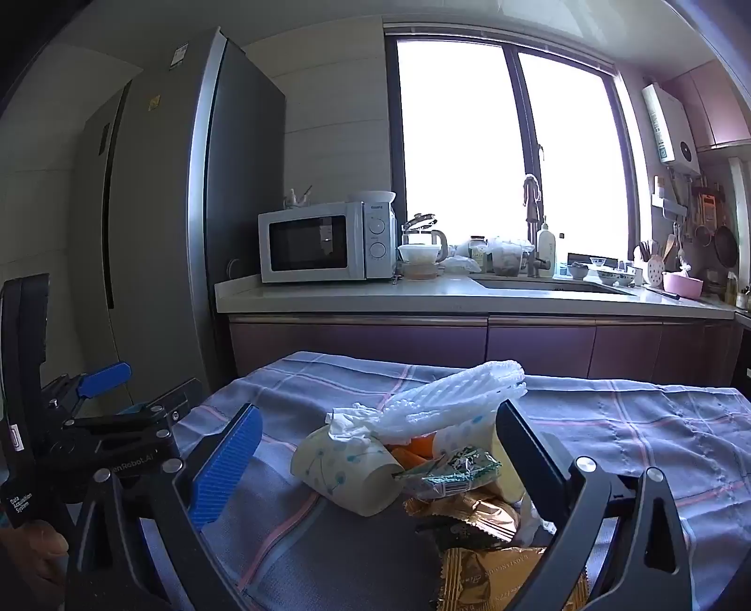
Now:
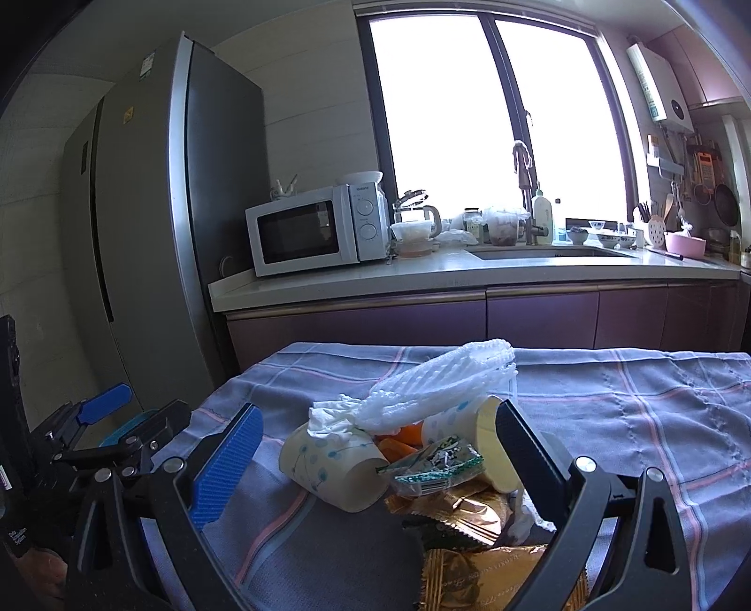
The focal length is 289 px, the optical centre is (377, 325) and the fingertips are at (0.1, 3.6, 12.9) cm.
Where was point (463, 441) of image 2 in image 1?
[480, 450]
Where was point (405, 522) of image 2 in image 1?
[419, 526]
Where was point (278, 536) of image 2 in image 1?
[289, 537]
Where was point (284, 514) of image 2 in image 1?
[295, 515]
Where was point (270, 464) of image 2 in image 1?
[279, 466]
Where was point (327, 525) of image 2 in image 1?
[339, 528]
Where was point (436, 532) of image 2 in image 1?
[450, 535]
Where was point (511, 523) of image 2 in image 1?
[519, 528]
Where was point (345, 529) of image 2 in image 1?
[357, 532]
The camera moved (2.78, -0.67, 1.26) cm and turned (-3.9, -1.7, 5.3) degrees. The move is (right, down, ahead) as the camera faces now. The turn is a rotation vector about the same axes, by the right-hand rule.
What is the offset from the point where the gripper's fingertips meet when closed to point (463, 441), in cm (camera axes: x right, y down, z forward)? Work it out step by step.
Match in image 1: (480, 450)
Lens distortion: too large to triangulate
Depth ≈ 16.0 cm
Right of the camera ≈ 5.2 cm
Down from the camera ≈ 7.0 cm
Offset = (right, down, depth) - fingertips = (5.2, 7.0, 16.0) - (0.1, 3.6, 12.9) = (5.1, 3.4, 3.1) cm
Between the fingers? no
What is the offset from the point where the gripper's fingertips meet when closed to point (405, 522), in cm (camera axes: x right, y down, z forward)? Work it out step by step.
Match in image 1: (419, 526)
Lens distortion: too large to triangulate
Depth ≈ 16.4 cm
Right of the camera ≈ 1.9 cm
Down from the camera ≈ 13.4 cm
Offset = (right, down, depth) - fingertips = (1.9, 13.4, 16.4) - (0.1, 3.6, 12.9) = (1.8, 9.8, 3.5) cm
Between the fingers? no
